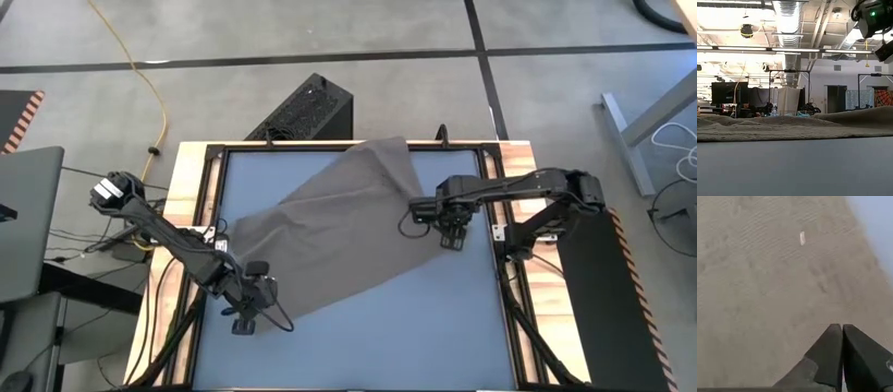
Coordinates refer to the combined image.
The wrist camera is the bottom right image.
Need depth of the point at 828,375 from the camera.
About 0.063 m

Tell me the distance between the camera and the point at 863,354.
About 0.075 m

What's the distance from my viewpoint to the point at 814,365?
About 0.068 m

Which sits closer to the camera, the point at 874,377 or the point at 826,345, in this frame?
The point at 874,377

How far is the point at 860,382 from me, looking through this camera?
About 0.074 m

how far away is the point at 889,368 from the camera in this shot
About 0.065 m

Not the pixel distance, the real one: how far is the point at 814,365 from the point at 826,345?
About 0.015 m

